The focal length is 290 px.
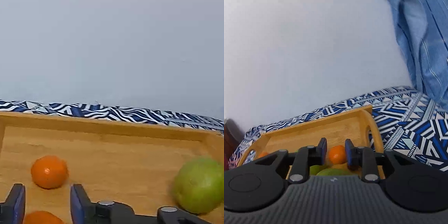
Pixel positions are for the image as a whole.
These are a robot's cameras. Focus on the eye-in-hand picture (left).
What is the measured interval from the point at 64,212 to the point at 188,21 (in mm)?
488

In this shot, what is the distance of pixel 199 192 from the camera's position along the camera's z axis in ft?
0.847

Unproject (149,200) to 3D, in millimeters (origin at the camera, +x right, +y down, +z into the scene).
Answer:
(41, 90, 285)

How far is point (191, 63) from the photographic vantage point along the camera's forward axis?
631mm

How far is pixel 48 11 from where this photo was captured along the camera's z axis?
0.482 m

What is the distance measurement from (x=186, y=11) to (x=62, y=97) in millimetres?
319

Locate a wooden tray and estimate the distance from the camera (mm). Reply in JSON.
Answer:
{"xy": [105, 144], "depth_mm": 368}

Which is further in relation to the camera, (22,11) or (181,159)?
(22,11)

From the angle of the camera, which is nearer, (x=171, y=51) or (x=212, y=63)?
(x=171, y=51)

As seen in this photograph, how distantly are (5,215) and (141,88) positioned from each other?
533 mm

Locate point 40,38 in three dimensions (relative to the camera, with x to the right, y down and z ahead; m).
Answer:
(-0.127, -0.135, 0.499)

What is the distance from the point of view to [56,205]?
24.8cm

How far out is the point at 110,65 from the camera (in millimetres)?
568

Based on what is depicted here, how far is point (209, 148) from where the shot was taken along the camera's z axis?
42.6 centimetres

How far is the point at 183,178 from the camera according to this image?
26.9 centimetres

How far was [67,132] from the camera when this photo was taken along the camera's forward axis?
374 mm

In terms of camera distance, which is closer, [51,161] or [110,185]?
[51,161]

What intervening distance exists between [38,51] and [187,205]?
0.379m
